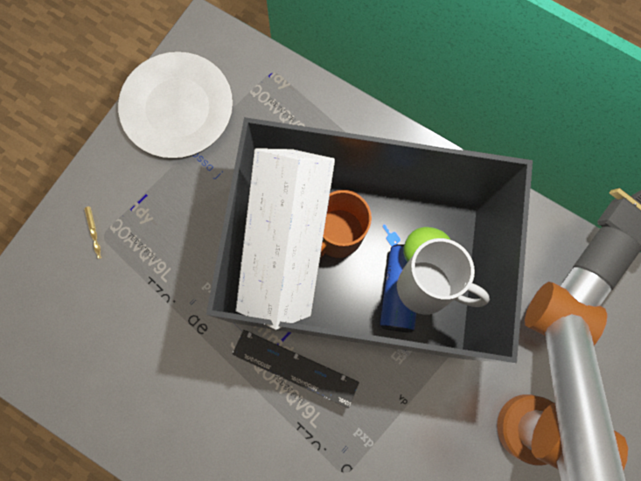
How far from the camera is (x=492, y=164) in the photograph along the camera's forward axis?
2.377 ft

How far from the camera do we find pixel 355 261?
89.5 centimetres

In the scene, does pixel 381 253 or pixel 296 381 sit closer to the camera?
pixel 296 381

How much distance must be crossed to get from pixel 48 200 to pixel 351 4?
2.324 ft

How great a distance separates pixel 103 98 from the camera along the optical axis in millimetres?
1834

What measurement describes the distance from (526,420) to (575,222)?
1.123 feet

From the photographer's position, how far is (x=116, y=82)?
184.6 cm

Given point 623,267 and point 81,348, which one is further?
point 81,348

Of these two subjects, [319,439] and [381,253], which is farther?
[381,253]

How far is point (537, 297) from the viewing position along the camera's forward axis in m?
0.830

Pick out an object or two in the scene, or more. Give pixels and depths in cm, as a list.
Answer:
- plate [175, 104]: 94.0 cm
- mug [439, 277]: 77.2 cm

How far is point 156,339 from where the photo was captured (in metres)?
0.866

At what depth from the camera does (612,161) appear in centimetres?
110.6

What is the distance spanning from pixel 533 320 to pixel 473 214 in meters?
0.206

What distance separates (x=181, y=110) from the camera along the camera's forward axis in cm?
93.8

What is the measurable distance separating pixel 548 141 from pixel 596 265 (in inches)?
18.22

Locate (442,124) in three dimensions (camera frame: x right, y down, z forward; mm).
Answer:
(304, -290, 1359)

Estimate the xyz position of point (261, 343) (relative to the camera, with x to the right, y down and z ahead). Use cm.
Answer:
(-9.1, 15.8, 83.2)
